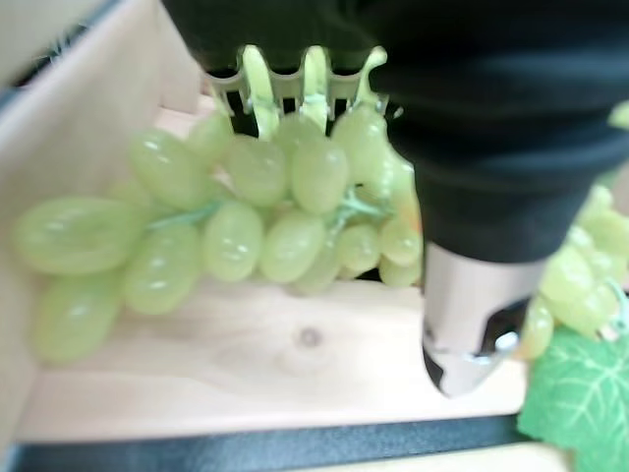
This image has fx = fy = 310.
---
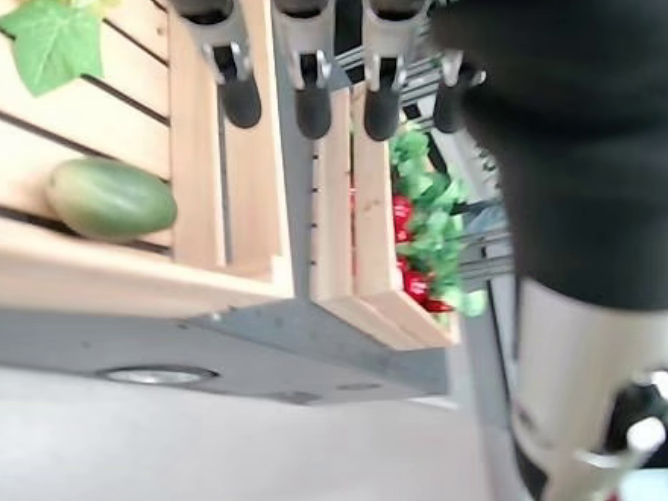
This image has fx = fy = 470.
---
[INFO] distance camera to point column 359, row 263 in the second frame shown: 59 centimetres.
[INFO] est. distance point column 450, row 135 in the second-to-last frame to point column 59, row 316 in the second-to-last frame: 11 centimetres.
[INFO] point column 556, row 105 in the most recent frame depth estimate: 6 centimetres.
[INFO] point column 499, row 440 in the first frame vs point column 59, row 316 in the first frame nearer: Point column 59, row 316 in the first frame.
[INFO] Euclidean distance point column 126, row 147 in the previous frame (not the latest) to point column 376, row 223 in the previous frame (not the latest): 12 centimetres.
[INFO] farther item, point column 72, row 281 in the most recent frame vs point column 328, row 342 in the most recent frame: Point column 328, row 342 in the most recent frame.
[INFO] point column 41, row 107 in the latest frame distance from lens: 32 centimetres.
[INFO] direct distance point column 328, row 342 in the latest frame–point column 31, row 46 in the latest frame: 44 centimetres.
